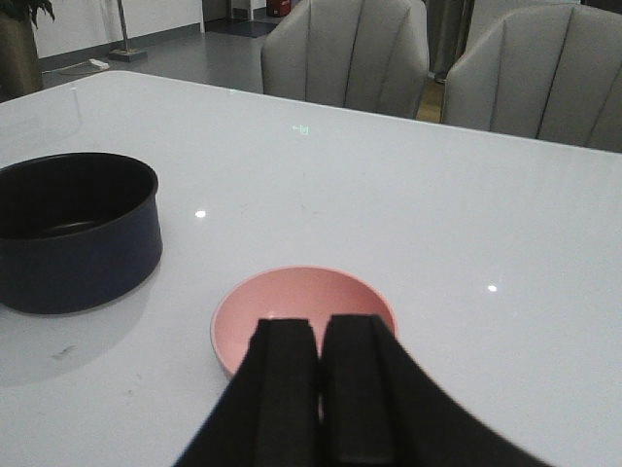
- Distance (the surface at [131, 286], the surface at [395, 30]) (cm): 107.9
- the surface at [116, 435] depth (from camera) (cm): 33.1
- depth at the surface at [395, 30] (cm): 127.9
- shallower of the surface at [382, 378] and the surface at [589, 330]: surface at [382, 378]
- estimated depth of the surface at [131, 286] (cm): 45.3
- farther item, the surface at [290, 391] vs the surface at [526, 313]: surface at [526, 313]
